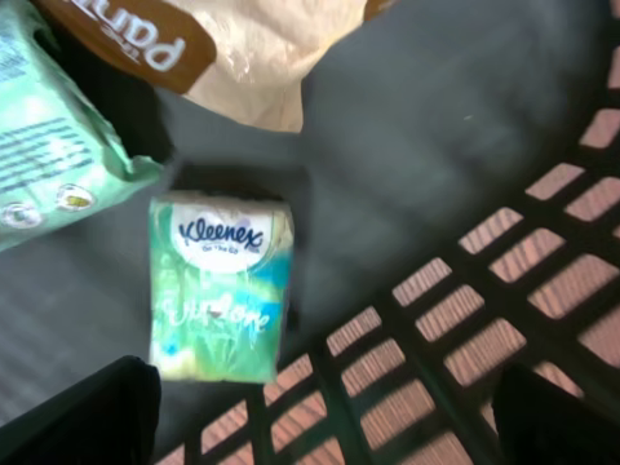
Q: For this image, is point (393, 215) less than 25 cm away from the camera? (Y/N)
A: Y
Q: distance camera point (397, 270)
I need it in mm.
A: 193 mm
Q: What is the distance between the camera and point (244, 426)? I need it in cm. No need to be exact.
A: 18 cm
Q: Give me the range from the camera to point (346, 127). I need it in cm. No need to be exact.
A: 18 cm
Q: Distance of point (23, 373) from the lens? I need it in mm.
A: 191 mm
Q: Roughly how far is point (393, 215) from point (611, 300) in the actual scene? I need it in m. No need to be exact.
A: 0.09 m
